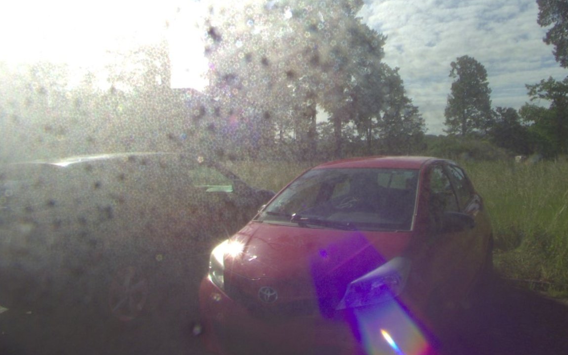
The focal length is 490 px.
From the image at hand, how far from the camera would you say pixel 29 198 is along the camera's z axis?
4.04 meters

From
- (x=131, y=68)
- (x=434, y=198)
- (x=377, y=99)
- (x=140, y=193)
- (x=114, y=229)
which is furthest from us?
(x=131, y=68)

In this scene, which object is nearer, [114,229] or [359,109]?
[114,229]

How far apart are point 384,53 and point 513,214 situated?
149ft

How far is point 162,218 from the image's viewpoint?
4787 millimetres

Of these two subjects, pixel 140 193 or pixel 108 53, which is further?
pixel 108 53

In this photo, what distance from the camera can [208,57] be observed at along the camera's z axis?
163 feet

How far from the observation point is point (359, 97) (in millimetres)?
48391

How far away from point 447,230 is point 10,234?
3462 mm

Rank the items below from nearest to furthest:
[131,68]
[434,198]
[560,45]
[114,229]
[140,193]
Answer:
1. [434,198]
2. [114,229]
3. [140,193]
4. [560,45]
5. [131,68]

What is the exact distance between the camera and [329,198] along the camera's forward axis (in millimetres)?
5154

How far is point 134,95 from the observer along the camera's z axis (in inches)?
2834

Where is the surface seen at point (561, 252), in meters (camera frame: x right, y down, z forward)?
(3.28, 0.85, 5.90)

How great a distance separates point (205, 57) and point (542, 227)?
46.0 metres

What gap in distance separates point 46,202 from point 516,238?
20.0 feet

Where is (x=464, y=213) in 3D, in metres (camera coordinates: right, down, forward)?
(1.61, 0.31, 4.44)

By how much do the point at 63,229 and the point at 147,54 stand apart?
66631mm

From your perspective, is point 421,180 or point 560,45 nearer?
point 421,180

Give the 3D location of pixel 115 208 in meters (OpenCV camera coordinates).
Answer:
(-1.51, 0.26, 4.31)

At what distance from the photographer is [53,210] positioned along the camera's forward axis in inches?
157

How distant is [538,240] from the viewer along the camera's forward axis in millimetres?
6367

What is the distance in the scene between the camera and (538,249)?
621cm

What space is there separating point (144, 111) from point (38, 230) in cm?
6318
